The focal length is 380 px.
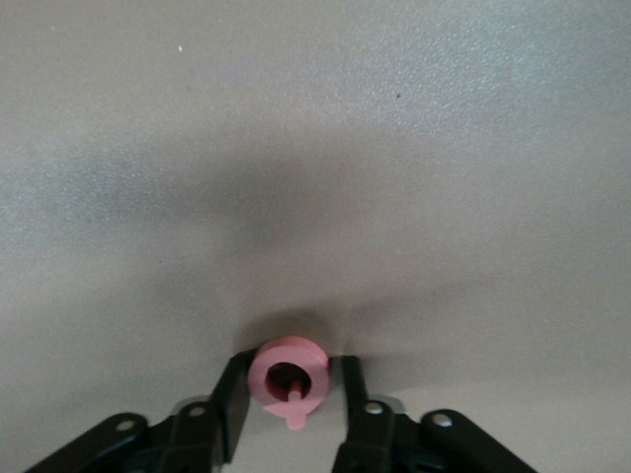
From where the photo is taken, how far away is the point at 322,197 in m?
0.14

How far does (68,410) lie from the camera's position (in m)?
0.17

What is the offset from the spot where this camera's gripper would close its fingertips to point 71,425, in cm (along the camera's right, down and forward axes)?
(-9.9, 2.4, 0.5)

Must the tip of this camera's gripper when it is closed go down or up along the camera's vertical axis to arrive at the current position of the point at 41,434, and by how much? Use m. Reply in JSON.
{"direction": "down", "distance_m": 0.029}

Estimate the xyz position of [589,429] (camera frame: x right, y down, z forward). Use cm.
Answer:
(11.3, 8.0, 15.8)

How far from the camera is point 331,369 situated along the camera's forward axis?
0.16 meters

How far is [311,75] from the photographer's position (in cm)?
12.7

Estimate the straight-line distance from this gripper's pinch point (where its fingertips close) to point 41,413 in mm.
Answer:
113

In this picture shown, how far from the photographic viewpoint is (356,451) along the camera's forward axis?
89mm

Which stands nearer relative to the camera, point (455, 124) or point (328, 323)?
point (455, 124)

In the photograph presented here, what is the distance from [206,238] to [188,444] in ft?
0.23

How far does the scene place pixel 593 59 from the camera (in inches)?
4.82

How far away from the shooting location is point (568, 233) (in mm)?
138

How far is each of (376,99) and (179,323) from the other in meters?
0.11

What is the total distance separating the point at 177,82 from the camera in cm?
12.9

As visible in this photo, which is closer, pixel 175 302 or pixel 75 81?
pixel 75 81

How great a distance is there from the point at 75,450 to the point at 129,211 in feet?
0.26

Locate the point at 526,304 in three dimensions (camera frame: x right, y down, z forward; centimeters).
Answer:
(8.0, 2.5, 14.5)

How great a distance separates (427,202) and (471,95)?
0.04 meters

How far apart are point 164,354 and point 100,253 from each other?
0.05m

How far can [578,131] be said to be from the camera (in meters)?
0.13

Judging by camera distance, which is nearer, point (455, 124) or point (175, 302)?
point (455, 124)

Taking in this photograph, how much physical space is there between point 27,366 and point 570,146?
0.23 meters

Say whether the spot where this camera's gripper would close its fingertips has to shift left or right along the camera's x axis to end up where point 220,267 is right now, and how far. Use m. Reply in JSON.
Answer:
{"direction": "left", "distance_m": 0.027}

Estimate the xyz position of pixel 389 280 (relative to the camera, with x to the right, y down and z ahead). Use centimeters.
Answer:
(2.7, 1.6, 14.5)
